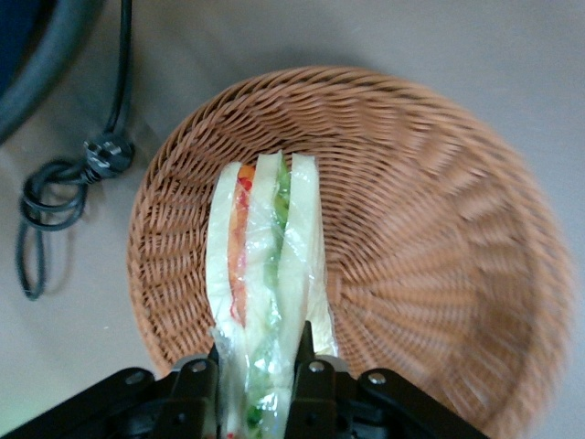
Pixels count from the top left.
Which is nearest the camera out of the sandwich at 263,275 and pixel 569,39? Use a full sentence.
The sandwich at 263,275 and pixel 569,39 differ in depth, and the closer of them is the sandwich at 263,275.

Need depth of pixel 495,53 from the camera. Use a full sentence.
Pixel 495,53 appears at a camera distance of 22.0 cm.

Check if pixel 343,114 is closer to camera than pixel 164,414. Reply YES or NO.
NO

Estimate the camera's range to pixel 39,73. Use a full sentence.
Pixel 39,73 lies at roughly 31.3 cm from the camera.

